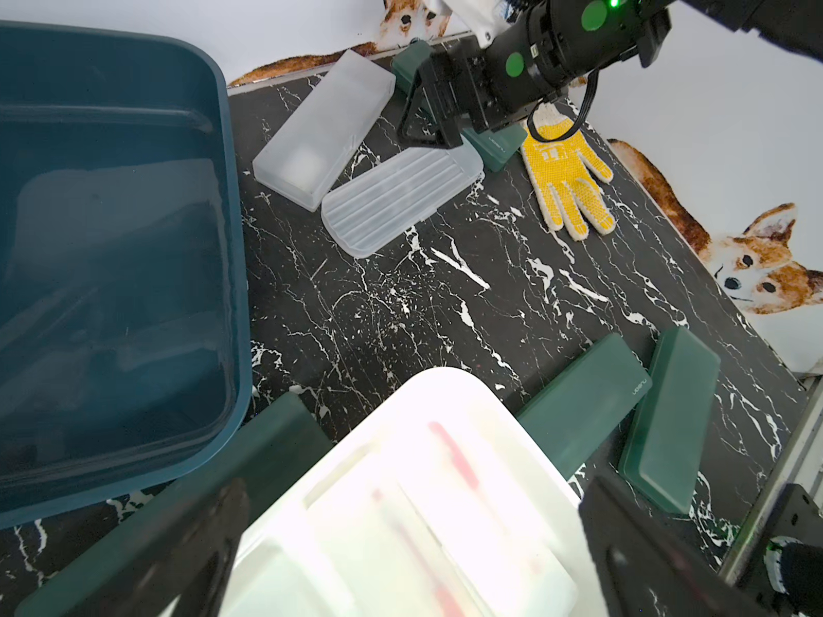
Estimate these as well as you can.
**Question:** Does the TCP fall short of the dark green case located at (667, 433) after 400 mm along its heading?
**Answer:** No

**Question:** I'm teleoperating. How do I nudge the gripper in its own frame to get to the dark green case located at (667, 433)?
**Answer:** 269 mm to the right / 200 mm down / 209 mm forward

